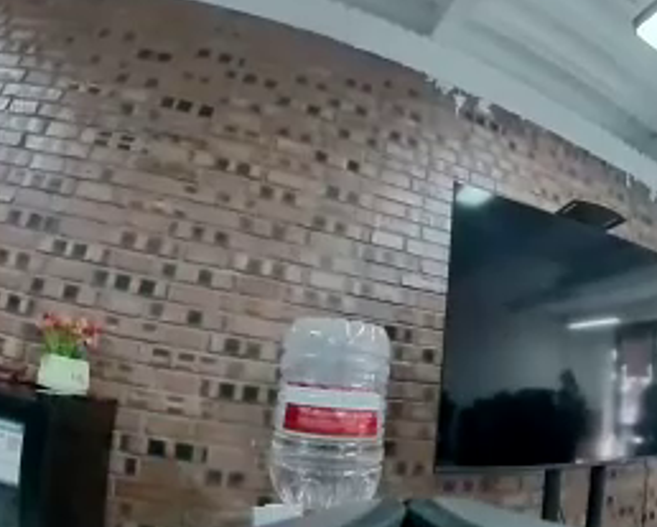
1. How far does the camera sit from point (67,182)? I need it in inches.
45.2 in
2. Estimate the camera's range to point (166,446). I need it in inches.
39.4 in
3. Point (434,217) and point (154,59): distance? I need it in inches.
46.7 in
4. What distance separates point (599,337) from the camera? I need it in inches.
37.0 in
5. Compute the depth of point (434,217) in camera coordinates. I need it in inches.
55.1 in
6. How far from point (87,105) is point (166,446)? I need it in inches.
44.1 in
